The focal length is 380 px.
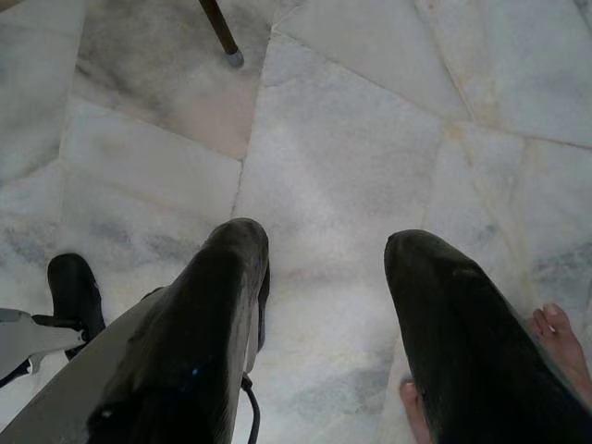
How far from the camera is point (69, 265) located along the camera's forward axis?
60.5cm

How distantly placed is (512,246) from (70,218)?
774mm

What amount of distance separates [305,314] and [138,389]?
22.86 inches

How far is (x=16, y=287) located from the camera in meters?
0.625

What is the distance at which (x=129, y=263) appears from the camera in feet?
2.063

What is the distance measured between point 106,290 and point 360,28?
2.068 feet

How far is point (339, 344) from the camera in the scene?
2.112 feet

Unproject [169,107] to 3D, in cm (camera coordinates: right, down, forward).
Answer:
(-21.4, -18.5, 62.5)

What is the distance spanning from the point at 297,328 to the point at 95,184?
1.397 feet

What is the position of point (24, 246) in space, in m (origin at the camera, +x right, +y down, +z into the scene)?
(-0.462, 0.052, 0.622)

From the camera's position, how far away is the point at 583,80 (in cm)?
65.0

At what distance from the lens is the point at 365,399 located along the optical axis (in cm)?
64.8

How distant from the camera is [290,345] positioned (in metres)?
0.642

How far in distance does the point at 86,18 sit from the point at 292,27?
13.74 inches

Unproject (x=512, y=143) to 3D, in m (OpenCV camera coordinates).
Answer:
(0.386, -0.129, 0.646)

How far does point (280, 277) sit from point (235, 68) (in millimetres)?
366

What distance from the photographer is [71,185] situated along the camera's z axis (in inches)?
24.49

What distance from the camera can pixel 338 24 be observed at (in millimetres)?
631
